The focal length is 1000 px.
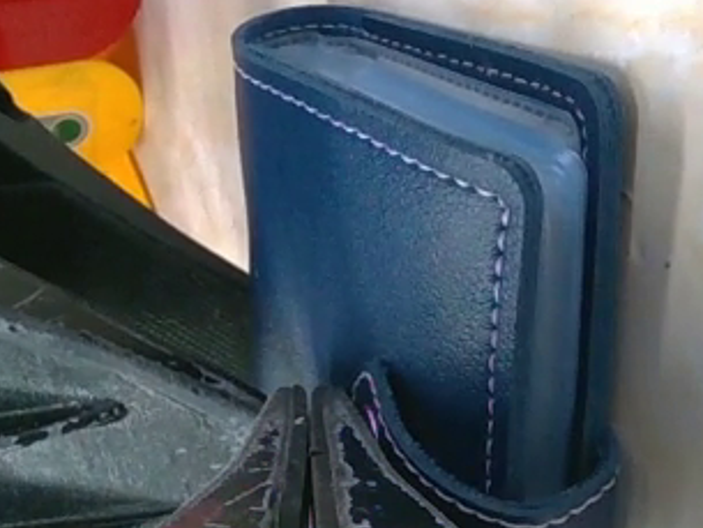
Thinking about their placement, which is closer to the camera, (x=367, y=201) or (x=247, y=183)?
(x=367, y=201)

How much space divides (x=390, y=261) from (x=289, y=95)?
0.029m

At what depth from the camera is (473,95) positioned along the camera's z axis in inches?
4.65

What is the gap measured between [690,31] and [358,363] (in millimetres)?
66

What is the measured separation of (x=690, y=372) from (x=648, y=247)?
1.4 centimetres

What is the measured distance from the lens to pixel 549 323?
107 mm

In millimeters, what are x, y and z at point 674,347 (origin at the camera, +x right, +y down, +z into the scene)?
(34, 9, 105)

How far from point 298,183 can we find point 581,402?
0.171 feet

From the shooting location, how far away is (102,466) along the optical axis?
0.522 ft

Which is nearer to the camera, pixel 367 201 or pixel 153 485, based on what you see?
pixel 367 201

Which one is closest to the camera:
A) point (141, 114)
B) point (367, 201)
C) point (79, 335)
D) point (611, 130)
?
point (611, 130)

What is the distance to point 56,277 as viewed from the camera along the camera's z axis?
17.7 cm

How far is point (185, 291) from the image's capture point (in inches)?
7.06

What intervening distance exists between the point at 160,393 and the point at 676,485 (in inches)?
3.08

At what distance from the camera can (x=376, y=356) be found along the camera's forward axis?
0.135 metres

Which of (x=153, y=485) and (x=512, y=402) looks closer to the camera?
(x=512, y=402)

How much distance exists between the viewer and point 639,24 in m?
0.099

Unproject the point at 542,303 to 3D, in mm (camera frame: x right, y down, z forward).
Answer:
(20, 4, 105)

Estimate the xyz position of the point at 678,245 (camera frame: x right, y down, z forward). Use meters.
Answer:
(0.033, -0.002, 0.101)

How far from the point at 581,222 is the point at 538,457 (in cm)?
2.8

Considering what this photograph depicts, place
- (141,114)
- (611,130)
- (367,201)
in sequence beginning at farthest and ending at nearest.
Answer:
(141,114) → (367,201) → (611,130)

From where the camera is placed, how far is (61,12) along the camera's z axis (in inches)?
10.00

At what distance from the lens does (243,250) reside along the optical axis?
0.218 metres
